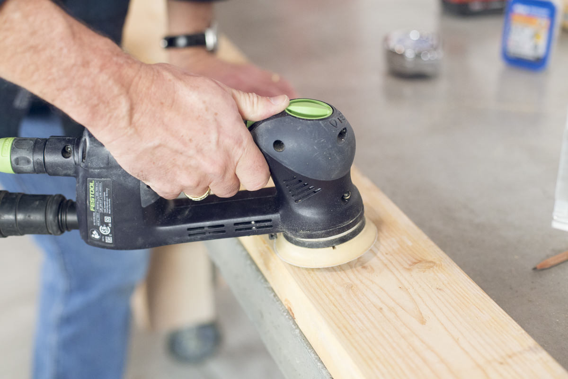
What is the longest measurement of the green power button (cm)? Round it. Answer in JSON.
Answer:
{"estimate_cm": 4}
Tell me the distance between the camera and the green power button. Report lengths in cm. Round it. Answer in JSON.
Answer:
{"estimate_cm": 66}
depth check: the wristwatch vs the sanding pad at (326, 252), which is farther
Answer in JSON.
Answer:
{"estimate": "wristwatch"}
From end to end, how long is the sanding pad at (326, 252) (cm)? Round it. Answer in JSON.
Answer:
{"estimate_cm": 8}
